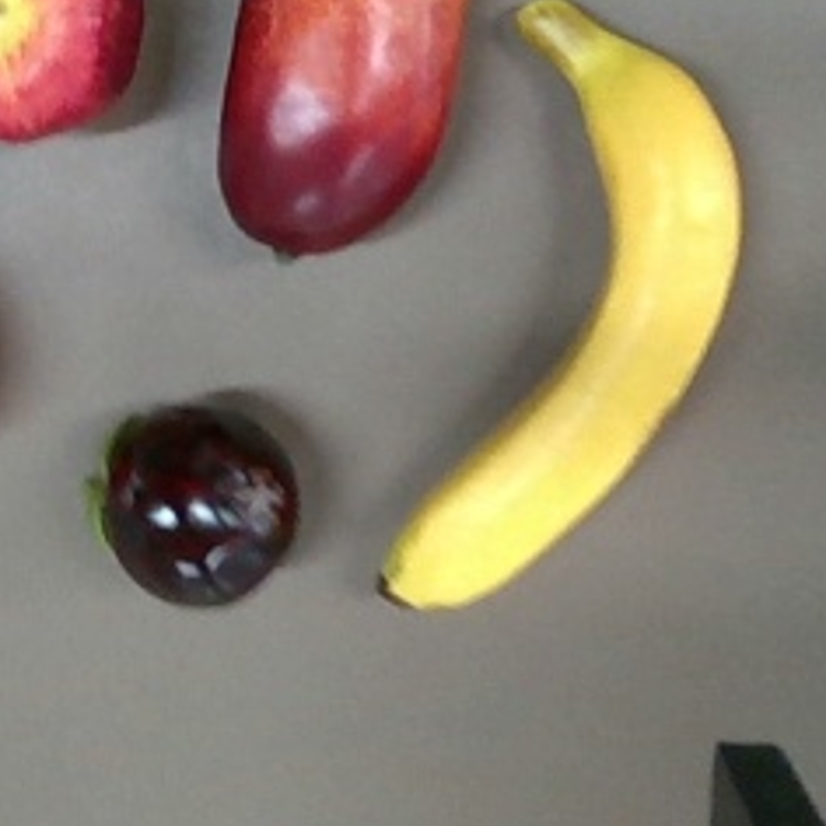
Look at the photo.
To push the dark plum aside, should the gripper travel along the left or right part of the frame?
left

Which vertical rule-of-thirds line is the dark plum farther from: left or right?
right

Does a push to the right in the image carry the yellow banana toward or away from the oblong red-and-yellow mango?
away from

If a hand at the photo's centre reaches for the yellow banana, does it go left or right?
right

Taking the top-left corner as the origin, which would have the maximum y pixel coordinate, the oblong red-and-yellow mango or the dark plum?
the dark plum

